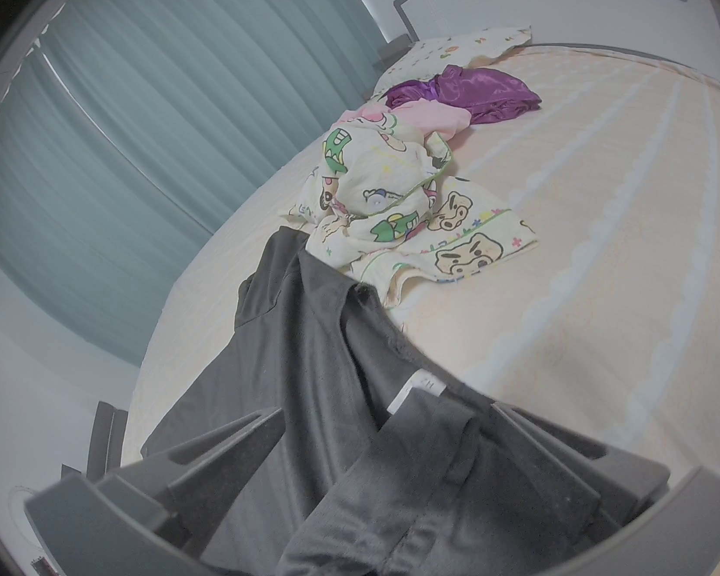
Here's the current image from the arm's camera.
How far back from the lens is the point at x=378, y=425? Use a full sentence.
The camera is separated from the point at x=378, y=425 by 123 mm.
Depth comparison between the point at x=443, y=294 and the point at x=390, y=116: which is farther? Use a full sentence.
Out of the point at x=443, y=294 and the point at x=390, y=116, the one further from the camera is the point at x=390, y=116.
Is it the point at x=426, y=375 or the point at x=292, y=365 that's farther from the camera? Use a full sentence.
Ranking the point at x=426, y=375 and the point at x=292, y=365 by depth, the farther comes out as the point at x=292, y=365.
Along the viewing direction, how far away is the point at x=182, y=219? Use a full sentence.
In this image, the depth of the point at x=182, y=219 is roughly 1243 mm.
